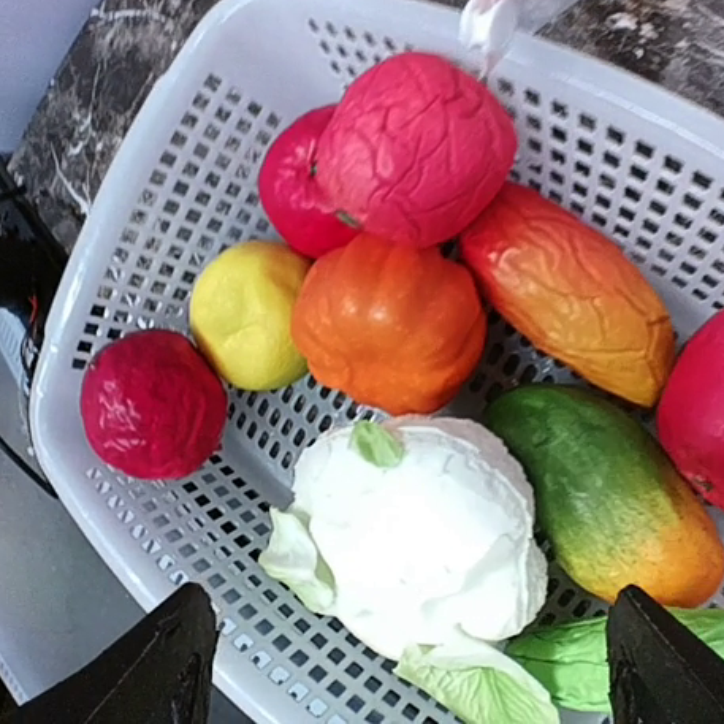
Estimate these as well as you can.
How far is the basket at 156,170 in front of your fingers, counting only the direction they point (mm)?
approximately 175 mm
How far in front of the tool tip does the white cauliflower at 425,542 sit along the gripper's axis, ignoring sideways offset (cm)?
approximately 6.5 cm
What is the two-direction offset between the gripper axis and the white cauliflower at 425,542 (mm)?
right by 5 mm, then down by 46 mm
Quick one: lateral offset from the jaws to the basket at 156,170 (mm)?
left by 119 mm
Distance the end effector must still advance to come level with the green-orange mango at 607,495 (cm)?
approximately 7.7 cm
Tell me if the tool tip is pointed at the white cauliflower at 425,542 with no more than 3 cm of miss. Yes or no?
no
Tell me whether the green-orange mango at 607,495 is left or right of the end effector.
right
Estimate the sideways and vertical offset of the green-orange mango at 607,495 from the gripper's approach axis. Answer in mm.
right by 70 mm, then down by 38 mm
